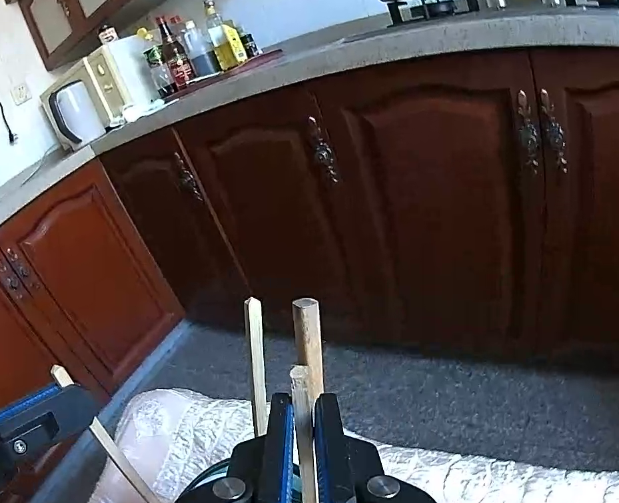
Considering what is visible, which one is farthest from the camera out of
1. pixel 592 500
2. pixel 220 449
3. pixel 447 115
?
pixel 447 115

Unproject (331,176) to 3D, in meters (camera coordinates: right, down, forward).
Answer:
(0.046, -0.157, 0.846)

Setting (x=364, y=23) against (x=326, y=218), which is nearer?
(x=326, y=218)

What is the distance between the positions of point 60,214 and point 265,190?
2.101ft

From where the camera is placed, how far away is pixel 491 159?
2.176 ft

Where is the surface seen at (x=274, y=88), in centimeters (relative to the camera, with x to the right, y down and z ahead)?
(-6.5, -32.1, 76.3)

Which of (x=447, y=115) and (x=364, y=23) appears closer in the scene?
(x=447, y=115)

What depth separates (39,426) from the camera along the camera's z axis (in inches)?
4.73

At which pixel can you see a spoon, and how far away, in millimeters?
[306,443], 110 millimeters

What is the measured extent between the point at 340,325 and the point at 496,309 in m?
0.440

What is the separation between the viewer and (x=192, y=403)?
36.4cm

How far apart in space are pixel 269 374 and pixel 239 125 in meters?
0.719

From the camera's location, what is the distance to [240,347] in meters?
1.328

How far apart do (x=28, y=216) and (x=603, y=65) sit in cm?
135.3

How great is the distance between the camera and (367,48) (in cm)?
63.5

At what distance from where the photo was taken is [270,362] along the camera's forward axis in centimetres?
122.7

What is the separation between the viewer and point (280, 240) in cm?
102.4

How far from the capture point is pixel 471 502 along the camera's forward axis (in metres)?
0.210
